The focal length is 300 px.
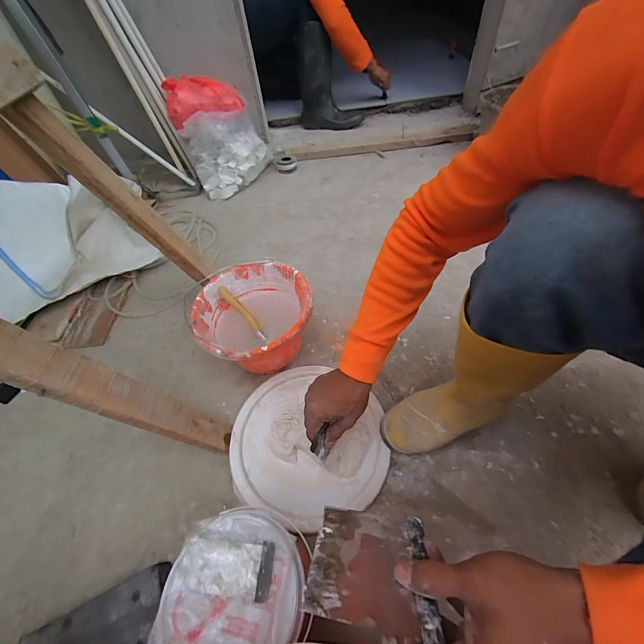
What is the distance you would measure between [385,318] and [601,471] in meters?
0.477

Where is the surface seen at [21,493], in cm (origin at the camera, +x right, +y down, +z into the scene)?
(-55.2, 31.5, 55.1)

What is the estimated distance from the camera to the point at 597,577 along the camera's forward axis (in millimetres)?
208

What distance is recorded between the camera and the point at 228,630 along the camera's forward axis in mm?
311

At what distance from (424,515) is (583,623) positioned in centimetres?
31.7

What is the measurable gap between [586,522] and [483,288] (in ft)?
1.551

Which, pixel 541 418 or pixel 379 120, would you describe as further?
pixel 379 120

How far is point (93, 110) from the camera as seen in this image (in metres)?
1.050

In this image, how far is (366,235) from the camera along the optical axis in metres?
0.969

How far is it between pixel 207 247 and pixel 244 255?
0.421 feet

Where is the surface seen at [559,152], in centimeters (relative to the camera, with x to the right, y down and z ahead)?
(15.2, -10.9, 19.2)

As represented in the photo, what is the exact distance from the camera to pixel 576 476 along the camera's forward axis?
508 millimetres

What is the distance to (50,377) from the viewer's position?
0.355m

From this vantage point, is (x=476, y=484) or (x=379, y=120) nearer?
(x=476, y=484)

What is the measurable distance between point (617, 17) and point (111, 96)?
1339mm

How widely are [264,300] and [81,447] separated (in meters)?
0.471

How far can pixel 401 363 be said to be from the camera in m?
0.673

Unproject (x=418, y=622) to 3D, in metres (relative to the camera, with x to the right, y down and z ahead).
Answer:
(0.071, 0.221, 0.220)

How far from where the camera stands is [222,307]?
0.680 meters

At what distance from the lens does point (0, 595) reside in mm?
468

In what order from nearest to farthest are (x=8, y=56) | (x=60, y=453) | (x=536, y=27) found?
(x=8, y=56)
(x=60, y=453)
(x=536, y=27)

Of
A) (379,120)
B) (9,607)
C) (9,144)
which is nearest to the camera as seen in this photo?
(9,607)
